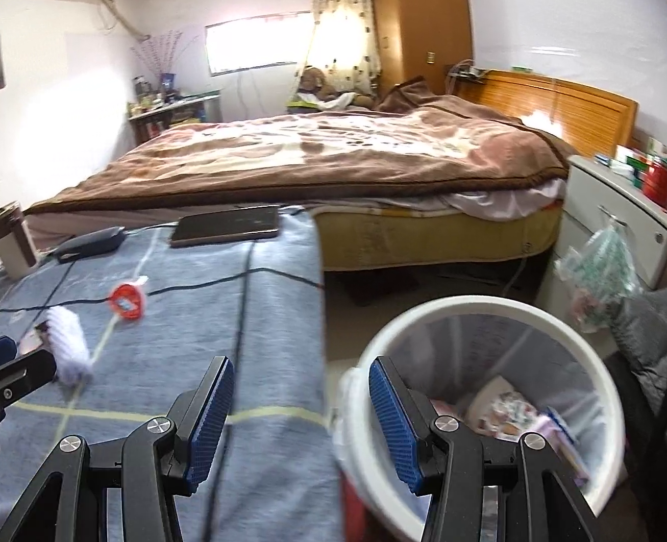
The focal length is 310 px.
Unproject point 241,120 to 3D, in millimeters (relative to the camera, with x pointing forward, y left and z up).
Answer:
(2561, 806, 1393)

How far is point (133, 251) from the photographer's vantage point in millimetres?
392

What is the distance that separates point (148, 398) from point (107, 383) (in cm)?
5.1

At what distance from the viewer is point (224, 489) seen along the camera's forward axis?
0.147 meters

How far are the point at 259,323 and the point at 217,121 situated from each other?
8.875 ft

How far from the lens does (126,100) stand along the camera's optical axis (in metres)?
1.934

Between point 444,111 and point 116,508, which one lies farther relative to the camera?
point 444,111

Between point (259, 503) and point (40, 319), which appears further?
point (40, 319)

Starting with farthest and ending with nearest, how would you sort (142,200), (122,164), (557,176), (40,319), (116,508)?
(122,164)
(557,176)
(142,200)
(40,319)
(116,508)

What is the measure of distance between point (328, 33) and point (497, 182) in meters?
2.307

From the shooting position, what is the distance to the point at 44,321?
270mm

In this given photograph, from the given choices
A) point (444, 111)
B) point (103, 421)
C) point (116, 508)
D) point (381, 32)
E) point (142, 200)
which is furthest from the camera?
point (381, 32)

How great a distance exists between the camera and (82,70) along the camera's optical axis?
1.298 meters

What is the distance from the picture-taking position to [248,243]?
0.386 metres

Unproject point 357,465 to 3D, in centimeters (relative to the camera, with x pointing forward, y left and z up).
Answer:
(16.5, -1.8, -11.7)

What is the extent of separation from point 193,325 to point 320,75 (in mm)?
2644

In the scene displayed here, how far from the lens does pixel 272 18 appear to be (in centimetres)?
206.7

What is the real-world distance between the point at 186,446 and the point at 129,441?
0.016 m

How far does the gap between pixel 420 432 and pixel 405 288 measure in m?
1.062

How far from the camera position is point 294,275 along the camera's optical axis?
0.330 metres

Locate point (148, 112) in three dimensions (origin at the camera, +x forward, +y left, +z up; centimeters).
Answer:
(201.0, 145.6, 133.0)

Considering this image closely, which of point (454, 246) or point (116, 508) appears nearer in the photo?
point (116, 508)

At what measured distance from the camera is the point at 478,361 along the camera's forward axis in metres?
0.313
